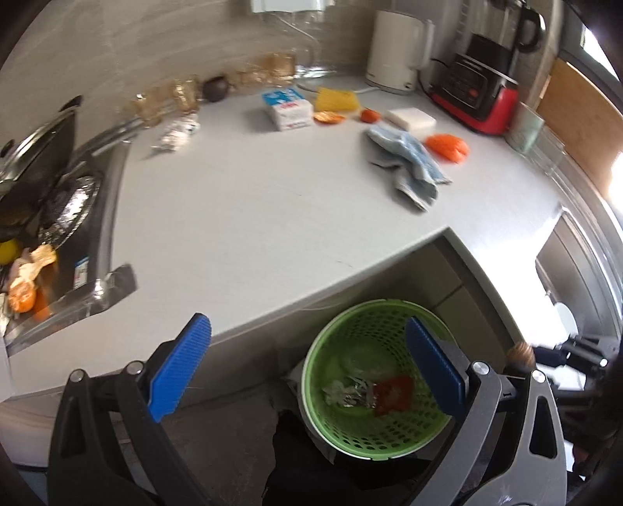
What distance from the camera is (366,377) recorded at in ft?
1.717

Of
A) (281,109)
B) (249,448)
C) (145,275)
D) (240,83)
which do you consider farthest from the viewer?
(249,448)

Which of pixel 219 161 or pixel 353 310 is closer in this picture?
pixel 219 161

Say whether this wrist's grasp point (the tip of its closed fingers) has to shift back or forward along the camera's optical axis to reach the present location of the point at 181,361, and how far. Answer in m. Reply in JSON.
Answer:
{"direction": "back", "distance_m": 0.053}

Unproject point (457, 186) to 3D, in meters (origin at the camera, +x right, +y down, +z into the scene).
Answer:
(0.239, -0.108, 0.318)

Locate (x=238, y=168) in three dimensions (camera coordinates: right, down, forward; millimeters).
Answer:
(-101, -124, 323)

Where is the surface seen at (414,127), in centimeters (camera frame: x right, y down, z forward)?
(21.2, -25.0, 39.7)

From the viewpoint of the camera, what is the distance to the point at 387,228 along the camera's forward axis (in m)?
0.267

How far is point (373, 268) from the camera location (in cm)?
24.6

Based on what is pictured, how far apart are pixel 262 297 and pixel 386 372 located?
46.6 cm

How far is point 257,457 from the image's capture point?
0.703 metres

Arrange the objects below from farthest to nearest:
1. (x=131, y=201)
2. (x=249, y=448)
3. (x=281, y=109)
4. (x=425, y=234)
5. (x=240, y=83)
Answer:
(x=249, y=448)
(x=240, y=83)
(x=281, y=109)
(x=131, y=201)
(x=425, y=234)

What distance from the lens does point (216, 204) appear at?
0.933 ft

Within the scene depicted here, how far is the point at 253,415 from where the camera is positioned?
2.640 ft

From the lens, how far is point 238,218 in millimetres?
272

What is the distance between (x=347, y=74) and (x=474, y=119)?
1.350 ft

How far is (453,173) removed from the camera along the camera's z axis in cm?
33.5

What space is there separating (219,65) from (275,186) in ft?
1.478

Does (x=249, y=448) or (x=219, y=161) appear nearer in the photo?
(x=219, y=161)

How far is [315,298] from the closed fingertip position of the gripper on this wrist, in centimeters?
10.1

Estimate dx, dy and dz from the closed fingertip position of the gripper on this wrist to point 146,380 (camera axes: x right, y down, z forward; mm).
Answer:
(-54, 8, -71)

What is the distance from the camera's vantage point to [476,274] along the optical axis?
248 millimetres

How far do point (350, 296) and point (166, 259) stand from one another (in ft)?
0.817

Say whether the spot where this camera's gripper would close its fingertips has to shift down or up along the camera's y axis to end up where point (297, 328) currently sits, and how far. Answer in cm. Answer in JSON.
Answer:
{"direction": "down", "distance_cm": 7.8}

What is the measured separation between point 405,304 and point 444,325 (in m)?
0.081

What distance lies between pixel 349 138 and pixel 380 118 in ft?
0.426
